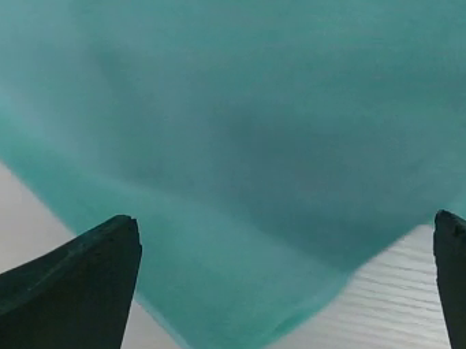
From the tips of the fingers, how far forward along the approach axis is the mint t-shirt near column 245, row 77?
2.1 in.

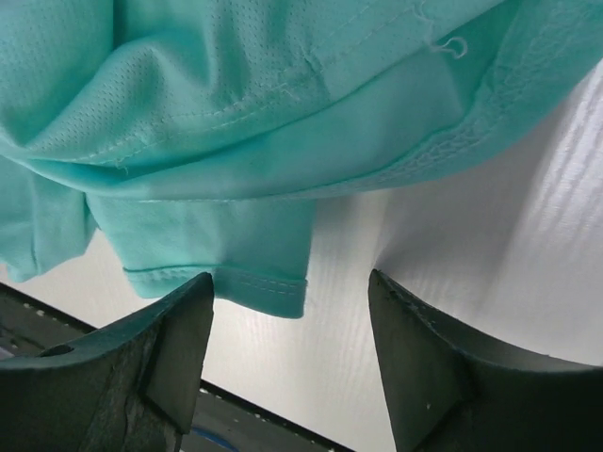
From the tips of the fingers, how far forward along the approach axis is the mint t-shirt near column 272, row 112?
0.4 in.

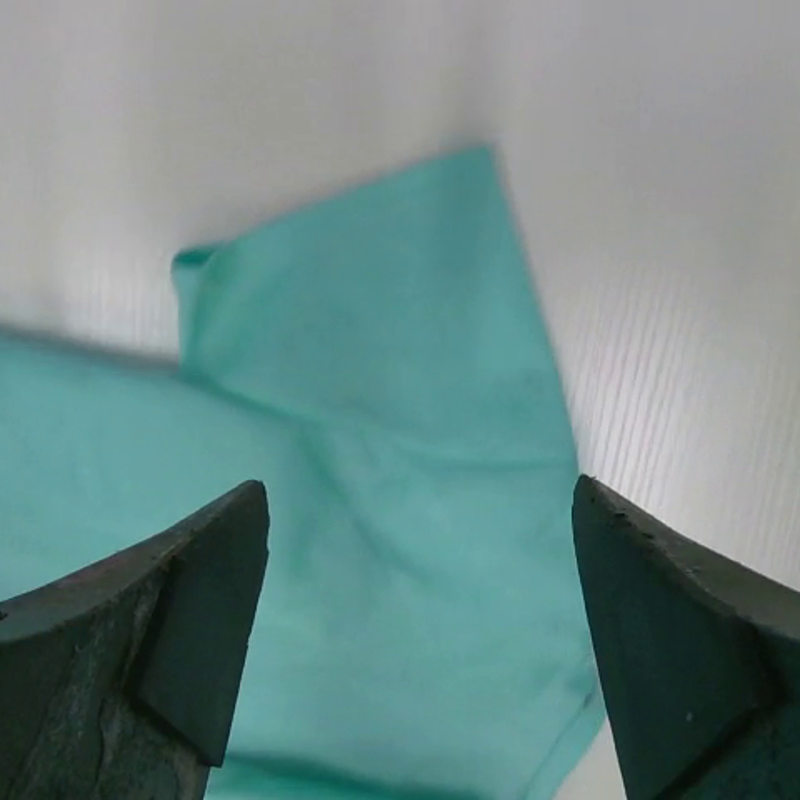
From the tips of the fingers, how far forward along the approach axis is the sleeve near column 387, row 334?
5.1 in.

